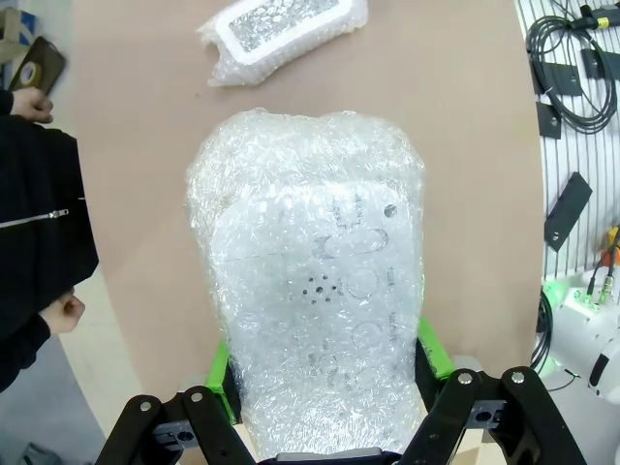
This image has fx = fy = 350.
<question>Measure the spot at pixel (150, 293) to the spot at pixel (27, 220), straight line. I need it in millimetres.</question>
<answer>Approximately 213 mm.</answer>
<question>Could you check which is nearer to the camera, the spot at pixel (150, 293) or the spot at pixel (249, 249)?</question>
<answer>The spot at pixel (249, 249).</answer>
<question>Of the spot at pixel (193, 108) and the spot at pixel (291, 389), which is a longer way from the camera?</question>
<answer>The spot at pixel (193, 108).</answer>
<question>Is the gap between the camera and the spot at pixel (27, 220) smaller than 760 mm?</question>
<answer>Yes.</answer>
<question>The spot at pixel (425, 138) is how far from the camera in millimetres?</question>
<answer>Approximately 380 mm.</answer>
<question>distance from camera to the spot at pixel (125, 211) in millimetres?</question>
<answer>Approximately 397 mm.</answer>
